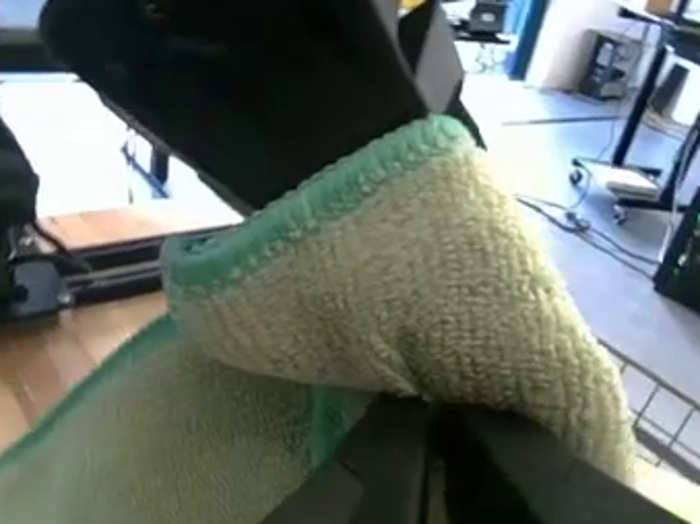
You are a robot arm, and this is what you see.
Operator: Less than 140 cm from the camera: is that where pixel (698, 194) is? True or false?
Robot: False.
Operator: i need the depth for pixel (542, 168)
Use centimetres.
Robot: It's 413.0 cm away.
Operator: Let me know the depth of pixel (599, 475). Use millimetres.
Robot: About 69 mm from the camera.
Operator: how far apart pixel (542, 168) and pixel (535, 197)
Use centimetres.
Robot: ~51.6 cm
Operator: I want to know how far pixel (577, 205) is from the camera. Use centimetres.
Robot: About 376.0 cm.
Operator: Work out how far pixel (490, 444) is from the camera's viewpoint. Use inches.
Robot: Approximately 3.0 in.
